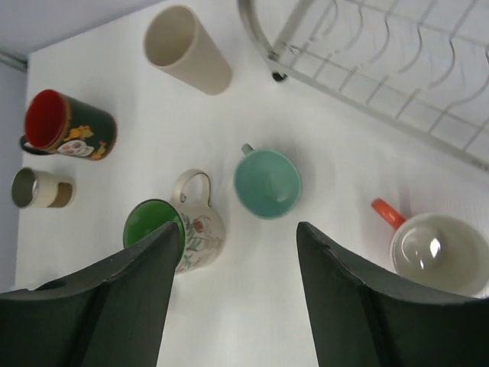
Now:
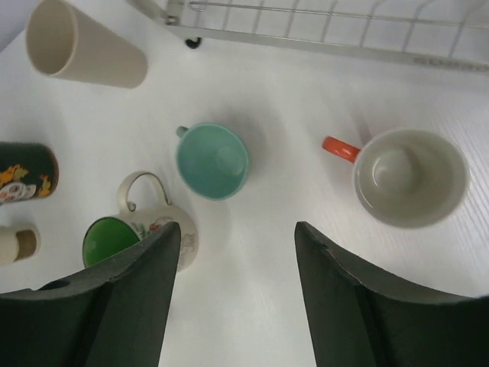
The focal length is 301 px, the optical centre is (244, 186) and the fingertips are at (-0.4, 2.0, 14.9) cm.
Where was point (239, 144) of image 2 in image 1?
[296, 177]
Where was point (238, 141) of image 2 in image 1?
[296, 175]
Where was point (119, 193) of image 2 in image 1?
[177, 182]
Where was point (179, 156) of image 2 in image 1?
[238, 169]
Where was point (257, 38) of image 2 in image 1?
[339, 95]
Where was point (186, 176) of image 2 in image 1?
[238, 188]
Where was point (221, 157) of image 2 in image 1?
[272, 181]
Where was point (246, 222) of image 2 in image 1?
[273, 245]
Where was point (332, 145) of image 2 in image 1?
[381, 207]
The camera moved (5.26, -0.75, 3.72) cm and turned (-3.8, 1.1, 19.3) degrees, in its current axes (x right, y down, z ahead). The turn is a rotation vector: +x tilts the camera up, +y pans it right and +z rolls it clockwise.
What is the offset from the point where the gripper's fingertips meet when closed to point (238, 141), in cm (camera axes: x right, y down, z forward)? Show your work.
Match in image 1: (296, 175)
Lens distortion: small
With the camera's turn undone = (296, 175) rotated by (3.8, -1.1, -19.3) degrees = (281, 140)
Disparity in x = 281 - 238 = 43 px
Pixels from centre = 281 - 244 = 37 px
Depth = (focal length * move right - pixels from centre * move ahead) / disparity = (301 * 5.26 - 37 * 3.72) / 43 = (1583.26 - 137.64) / 43 = 1445.62 / 43 = 33.6 cm
Right of the camera = (x - centre x) * depth / focal length = (238 - 244) * 33.6 / 301 = -0.7 cm
Down from the camera = (y - centre y) * depth / focal length = (141 - 186) * 33.6 / 301 = -5.0 cm
From the fingertips = (right, down, depth) - fingertips = (-0.7, -5.0, 33.6) - (-0.4, 2.0, 14.9) = (-0.3, -7.0, 18.7) cm
Would closing now pinch that exact spot? no
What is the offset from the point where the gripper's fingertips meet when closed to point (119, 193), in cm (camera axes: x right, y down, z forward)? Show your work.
Match in image 1: (177, 182)
Lens distortion: small
With the camera's turn undone = (177, 182) rotated by (3.8, -1.1, -19.3) degrees = (170, 186)
Disparity in x = 170 - 119 = 51 px
Pixels from centre = 170 - 244 = -74 px
Depth = (focal length * move right - pixels from centre * move ahead) / disparity = (301 * 5.26 - (-74) * 3.72) / 51 = (1583.26 - (-275.28)) / 51 = 1858.54 / 51 = 36.4 cm
Right of the camera ≈ -15.3 cm
Down from the camera ≈ 0.9 cm
From the fingertips = (right, down, depth) - fingertips = (-15.3, 0.9, 36.4) - (-0.4, 2.0, 14.9) = (-14.9, -1.1, 21.5) cm
Would closing now pinch that exact spot? no
